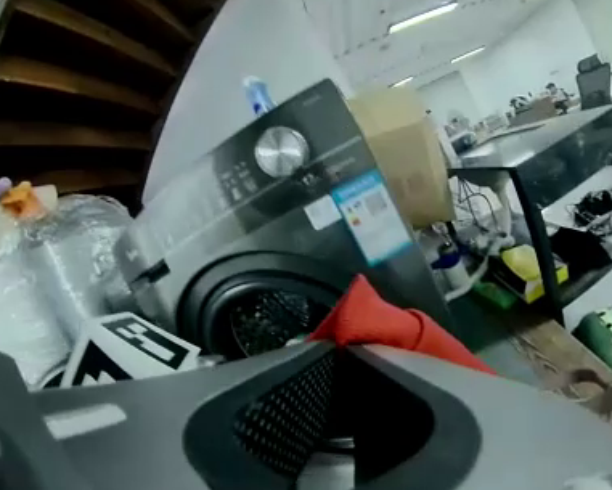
* **nearer of the spot at <233, 90> and the spot at <130, 288>:** the spot at <130, 288>
* **the spot at <236, 69> vs the spot at <563, 190> nearer:** the spot at <563, 190>
* **distance from camera to the spot at <206, 339>:** 48.0 centimetres
* **3D dist the spot at <130, 288> to the spot at <206, 339>:** 22.4 centimetres
